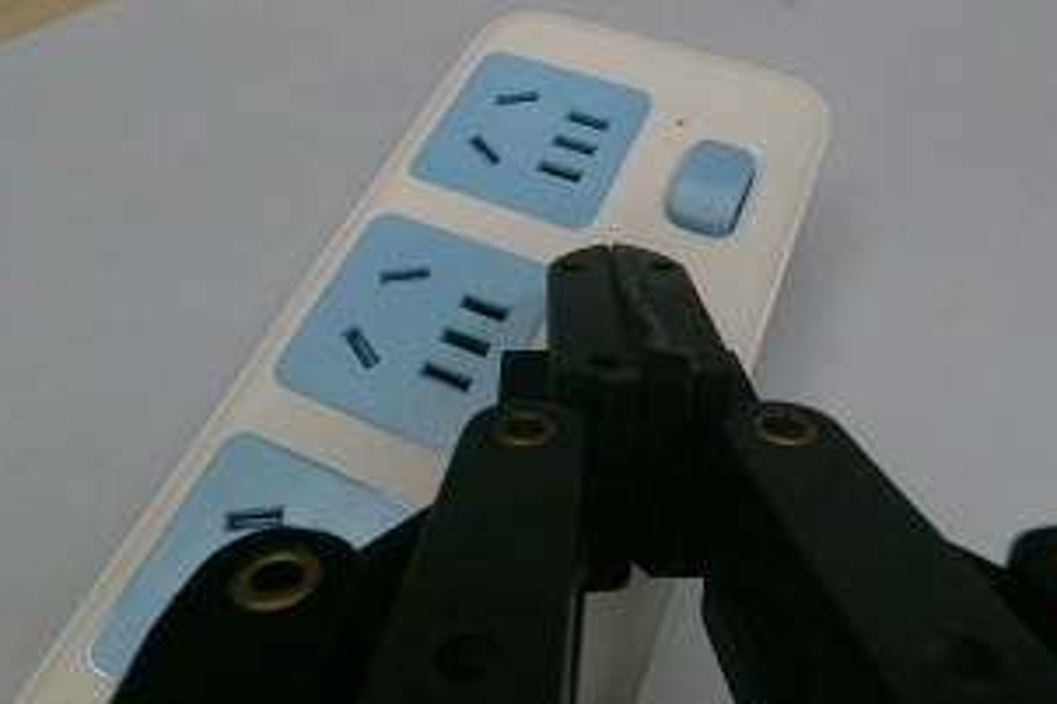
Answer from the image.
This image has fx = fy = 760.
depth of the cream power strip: 120 mm.
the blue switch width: 12 mm.
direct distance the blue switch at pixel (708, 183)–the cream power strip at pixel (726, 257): 13 mm.
